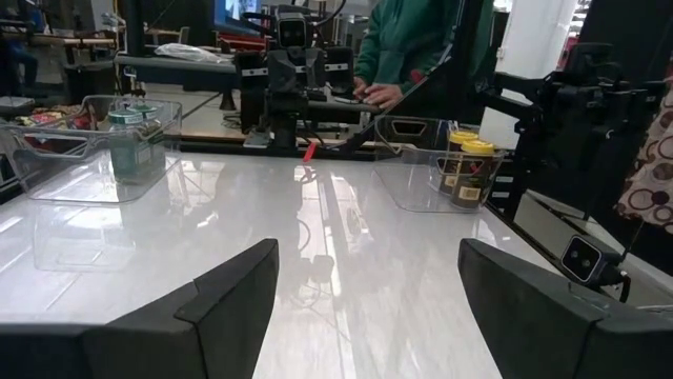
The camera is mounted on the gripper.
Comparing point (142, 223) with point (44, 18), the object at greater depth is point (44, 18).
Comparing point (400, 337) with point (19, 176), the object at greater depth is point (19, 176).
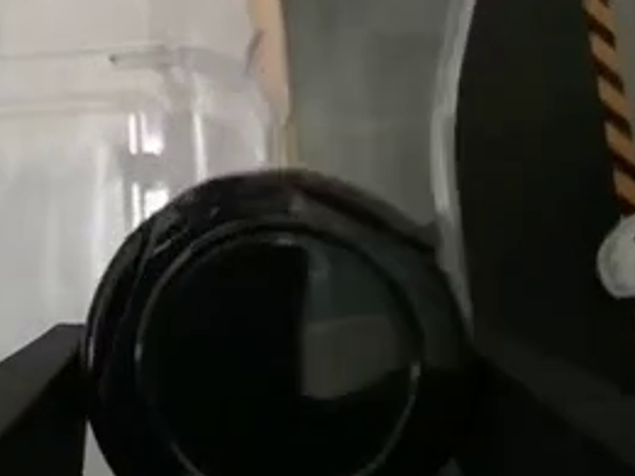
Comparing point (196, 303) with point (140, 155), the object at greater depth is point (140, 155).
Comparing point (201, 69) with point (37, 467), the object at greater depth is point (201, 69).
